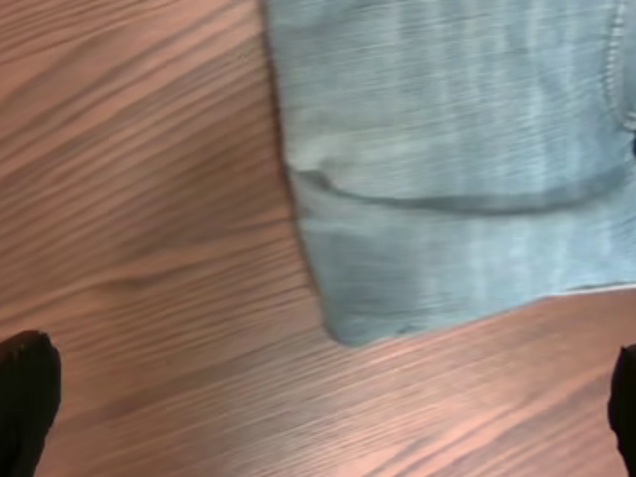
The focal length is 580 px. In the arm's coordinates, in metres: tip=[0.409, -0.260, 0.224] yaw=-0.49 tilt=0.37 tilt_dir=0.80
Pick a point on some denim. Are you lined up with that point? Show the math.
Denim: at (535, 9)
Spot straight below the gripper: (291, 181)
Error right in the image: about 0.127 m
Error up in the image: about 0.095 m
Image right, in the arm's axes = (cos(yaw), sin(yaw)) = (cos(-0.49), sin(-0.49)) = (0.882, -0.471)
Image up, in the arm's axes = (-sin(yaw), cos(yaw)) = (0.471, 0.882)
Move = error right * image right + error up * image up = 0.127 * (0.882, -0.471) + 0.095 * (0.471, 0.882) = (0.157, 0.024) m
Target = tip + move = (0.409, -0.260) + (0.157, 0.024) = (0.566, -0.236) m
Distance to move = sqrt(0.157^2 + 0.024^2) = 0.159 m
Lined up (within 0.02 m)? 0.159 >= 0.02, so no
